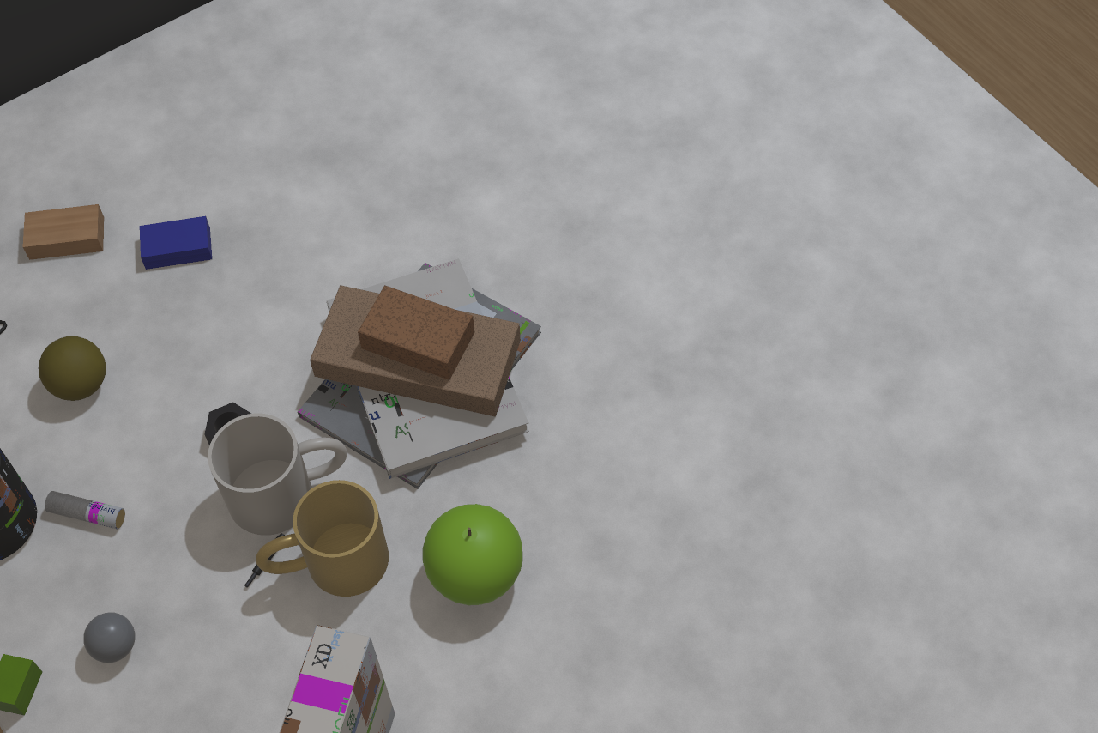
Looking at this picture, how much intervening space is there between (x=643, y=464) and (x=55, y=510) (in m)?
0.500

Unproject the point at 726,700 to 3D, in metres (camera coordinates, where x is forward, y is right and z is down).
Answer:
(1.210, 0.140, 0.263)

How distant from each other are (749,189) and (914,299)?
0.630 ft

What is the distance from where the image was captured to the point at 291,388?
1.368 metres

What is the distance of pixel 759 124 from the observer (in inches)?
59.66

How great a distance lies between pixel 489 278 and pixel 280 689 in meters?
0.425

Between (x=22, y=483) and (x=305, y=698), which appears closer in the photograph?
(x=305, y=698)

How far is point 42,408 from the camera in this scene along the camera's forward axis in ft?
4.468

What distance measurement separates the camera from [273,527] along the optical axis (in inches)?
50.48

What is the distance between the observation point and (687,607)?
1252 mm

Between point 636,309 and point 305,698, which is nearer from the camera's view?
point 305,698

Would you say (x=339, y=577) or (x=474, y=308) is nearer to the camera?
(x=339, y=577)

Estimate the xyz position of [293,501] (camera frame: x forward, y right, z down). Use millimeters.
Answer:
(1269, -211, 112)

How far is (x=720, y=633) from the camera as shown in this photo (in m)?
1.240

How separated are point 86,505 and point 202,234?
0.287 meters

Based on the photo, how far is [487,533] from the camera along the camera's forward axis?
120.9 cm

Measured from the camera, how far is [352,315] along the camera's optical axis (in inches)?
52.75
